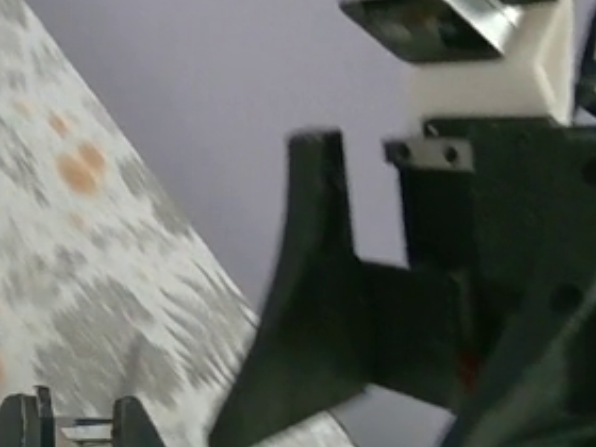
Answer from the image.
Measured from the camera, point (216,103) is 0.844 m away.
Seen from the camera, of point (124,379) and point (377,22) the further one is point (124,379).
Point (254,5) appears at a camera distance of 0.819 m.
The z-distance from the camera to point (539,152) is 0.280 m.
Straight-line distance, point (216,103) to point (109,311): 0.282 m.
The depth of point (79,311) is 0.599 m.
